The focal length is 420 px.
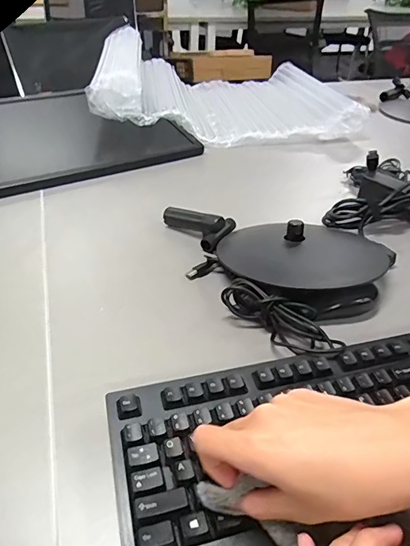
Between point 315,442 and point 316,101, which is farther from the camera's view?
point 316,101

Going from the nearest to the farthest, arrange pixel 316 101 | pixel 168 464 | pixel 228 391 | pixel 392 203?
pixel 168 464 < pixel 228 391 < pixel 392 203 < pixel 316 101

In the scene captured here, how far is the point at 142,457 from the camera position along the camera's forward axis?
0.320 m

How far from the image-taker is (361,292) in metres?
0.491

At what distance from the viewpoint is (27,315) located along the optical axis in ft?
1.737

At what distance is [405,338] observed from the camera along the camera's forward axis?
42.9cm

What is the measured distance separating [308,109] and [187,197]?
0.466m

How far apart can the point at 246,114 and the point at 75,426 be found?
2.834 feet

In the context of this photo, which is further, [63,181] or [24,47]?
[24,47]

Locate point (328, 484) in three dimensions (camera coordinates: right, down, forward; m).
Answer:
(0.070, 0.119, 0.238)

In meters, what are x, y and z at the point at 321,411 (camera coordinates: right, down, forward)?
(0.073, 0.087, 0.264)

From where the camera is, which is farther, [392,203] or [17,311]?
[392,203]

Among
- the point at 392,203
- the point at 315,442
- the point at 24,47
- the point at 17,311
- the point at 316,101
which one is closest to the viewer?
the point at 315,442

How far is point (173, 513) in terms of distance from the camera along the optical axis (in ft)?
0.963

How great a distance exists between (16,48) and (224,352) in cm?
209.8

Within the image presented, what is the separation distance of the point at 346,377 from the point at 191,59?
2246 millimetres

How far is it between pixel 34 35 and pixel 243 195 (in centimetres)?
178.6

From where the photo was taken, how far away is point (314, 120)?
0.960 metres

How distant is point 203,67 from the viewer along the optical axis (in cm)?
228.4

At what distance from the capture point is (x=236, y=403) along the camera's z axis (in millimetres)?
358

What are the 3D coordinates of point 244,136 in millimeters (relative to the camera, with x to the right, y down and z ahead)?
(86, -296, 911)

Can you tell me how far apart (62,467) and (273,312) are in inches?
9.77

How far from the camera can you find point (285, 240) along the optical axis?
0.567 m
